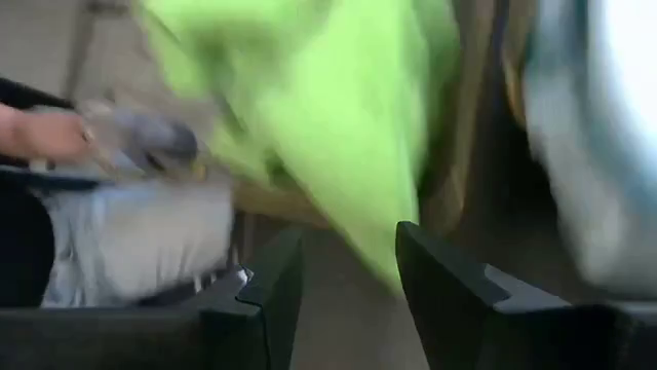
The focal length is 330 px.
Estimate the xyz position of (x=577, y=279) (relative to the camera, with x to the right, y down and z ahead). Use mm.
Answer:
(171, 65, 225)

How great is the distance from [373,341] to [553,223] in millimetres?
159

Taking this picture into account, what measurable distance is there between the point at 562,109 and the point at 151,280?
0.688m

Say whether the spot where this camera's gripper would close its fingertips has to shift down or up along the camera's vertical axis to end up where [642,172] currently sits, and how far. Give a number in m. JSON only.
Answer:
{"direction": "up", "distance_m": 0.022}

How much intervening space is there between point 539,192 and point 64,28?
2.590m

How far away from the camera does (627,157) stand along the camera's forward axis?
3.90 inches

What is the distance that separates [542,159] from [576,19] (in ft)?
0.185

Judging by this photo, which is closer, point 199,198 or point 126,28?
point 199,198

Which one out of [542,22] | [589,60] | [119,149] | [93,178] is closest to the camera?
[589,60]

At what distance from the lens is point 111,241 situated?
61.1cm

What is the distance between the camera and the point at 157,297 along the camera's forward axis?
66.7 cm

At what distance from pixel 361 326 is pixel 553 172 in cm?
18.9

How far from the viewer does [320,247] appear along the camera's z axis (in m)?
0.289

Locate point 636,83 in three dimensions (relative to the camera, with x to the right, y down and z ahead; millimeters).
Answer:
(93, -30, 99)

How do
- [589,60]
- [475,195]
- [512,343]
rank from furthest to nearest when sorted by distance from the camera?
[475,195]
[589,60]
[512,343]

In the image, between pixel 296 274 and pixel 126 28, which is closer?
pixel 296 274

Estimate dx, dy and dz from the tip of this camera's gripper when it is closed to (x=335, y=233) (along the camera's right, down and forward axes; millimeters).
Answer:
(-4, 24, 179)

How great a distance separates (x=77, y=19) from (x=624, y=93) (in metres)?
2.572

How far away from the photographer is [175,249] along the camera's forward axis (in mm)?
612

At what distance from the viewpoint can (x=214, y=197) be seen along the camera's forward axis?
0.595m

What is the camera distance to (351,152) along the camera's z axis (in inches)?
6.15

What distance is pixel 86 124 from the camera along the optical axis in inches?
20.92

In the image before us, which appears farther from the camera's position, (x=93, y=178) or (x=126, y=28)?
(x=126, y=28)

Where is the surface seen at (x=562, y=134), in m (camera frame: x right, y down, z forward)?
(0.086, -0.018, 0.122)

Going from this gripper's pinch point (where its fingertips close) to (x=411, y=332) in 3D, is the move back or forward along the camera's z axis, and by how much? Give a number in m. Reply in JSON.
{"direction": "forward", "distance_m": 0.143}

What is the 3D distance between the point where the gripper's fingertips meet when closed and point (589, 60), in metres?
0.098

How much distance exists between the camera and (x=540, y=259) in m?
0.235
